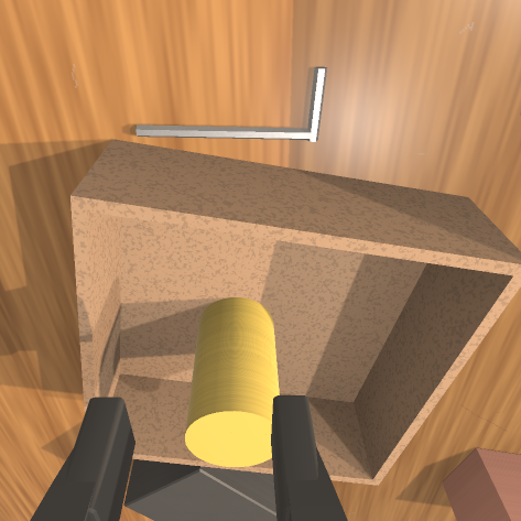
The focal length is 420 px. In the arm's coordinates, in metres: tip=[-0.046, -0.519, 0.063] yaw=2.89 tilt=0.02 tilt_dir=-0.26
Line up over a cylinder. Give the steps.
Cylinder: pixel (232, 384)
Where the gripper would land: (217, 242)
Offset right in the image ≈ 0.006 m
Offset up in the image ≈ -0.029 m
Image right, in the arm's axes = (cos(yaw), sin(yaw)) = (cos(2.89), sin(2.89)) = (-0.969, 0.249)
Image up, in the arm's axes = (-sin(yaw), cos(yaw)) = (-0.249, -0.969)
Move = offset right × image right + offset up × image up = 0.006 × (-0.969, 0.249) + (-0.029) × (-0.249, -0.969) = (0.001, 0.030) m
Target = tip + move = (-0.046, -0.519) + (0.001, 0.030) = (-0.045, -0.489) m
Distance to move = √(0.001² + 0.030²) = 0.030 m
Lined up before the move (within 0.02 m)? 0.030 ≥ 0.02, so no
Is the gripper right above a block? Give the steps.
Block: pixel (199, 492)
Where the gripper would land: (217, 242)
Offset right in the image ≈ -0.012 m
Offset up in the image ≈ -0.132 m
Image right, in the arm's axes = (cos(yaw), sin(yaw)) = (cos(2.89), sin(2.89)) = (-0.969, 0.249)
Image up, in the arm's axes = (-sin(yaw), cos(yaw)) = (-0.249, -0.969)
Move = offset right × image right + offset up × image up = -0.012 × (-0.969, 0.249) + (-0.132) × (-0.249, -0.969) = (0.044, 0.125) m
Target = tip + move = (-0.046, -0.519) + (0.044, 0.125) = (-0.002, -0.394) m
Distance to move = √(0.044² + 0.125²) = 0.133 m
Lined up (within 0.02 m)? 0.133 ≥ 0.02, so no
